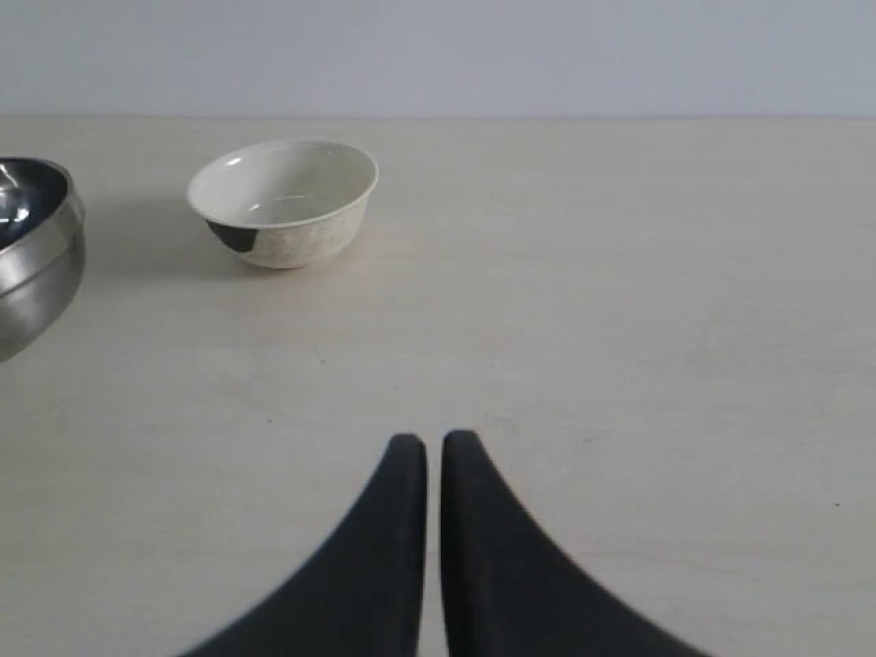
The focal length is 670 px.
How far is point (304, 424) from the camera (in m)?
0.351
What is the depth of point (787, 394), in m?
0.353
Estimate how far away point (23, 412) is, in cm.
36.7
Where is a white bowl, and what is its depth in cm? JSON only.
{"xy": [284, 201], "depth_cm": 50.3}
